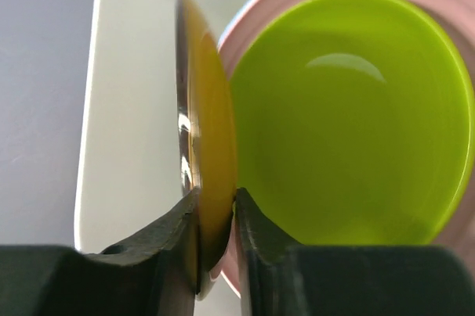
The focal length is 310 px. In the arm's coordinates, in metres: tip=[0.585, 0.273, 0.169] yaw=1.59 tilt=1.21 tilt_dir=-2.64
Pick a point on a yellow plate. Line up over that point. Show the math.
Yellow plate: pixel (209, 125)
Where the gripper would land: (293, 191)
Error right in the picture: about 0.016 m, after correcting for the viewing angle (in raw pixels, the point is left of the landing spot)
Error up in the picture: about 0.029 m
Picture right, in the arm's axes = (cos(yaw), sin(yaw)) = (cos(1.59), sin(1.59)) = (-0.019, 1.000)
Picture up, in the arm's axes = (-sin(yaw), cos(yaw)) = (-1.000, -0.019)
Move = error right * picture right + error up * picture up = 0.016 * (-0.019, 1.000) + 0.029 * (-1.000, -0.019) = (-0.029, 0.015) m
New position = tip + move = (0.585, 0.273) + (-0.029, 0.015) = (0.556, 0.288) m
Distance to move = sqrt((-0.029)^2 + 0.015^2) = 0.033 m
Lined up before moving (within 0.02 m)? 0.033 >= 0.02, so no
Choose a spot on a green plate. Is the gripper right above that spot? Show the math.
Green plate: pixel (349, 117)
Where the gripper would land: (293, 191)
Error right in the picture: about 0.035 m
Error up in the picture: about 0.040 m
Picture right, in the arm's axes = (cos(yaw), sin(yaw)) = (cos(1.59), sin(1.59)) = (-0.019, 1.000)
Picture up, in the arm's axes = (-sin(yaw), cos(yaw)) = (-1.000, -0.019)
Move = error right * picture right + error up * picture up = 0.035 * (-0.019, 1.000) + 0.040 * (-1.000, -0.019) = (-0.041, 0.034) m
New position = tip + move = (0.585, 0.273) + (-0.041, 0.034) = (0.544, 0.307) m
Distance to move = sqrt((-0.041)^2 + 0.034^2) = 0.053 m
Lined up (within 0.02 m)? 0.053 >= 0.02, so no
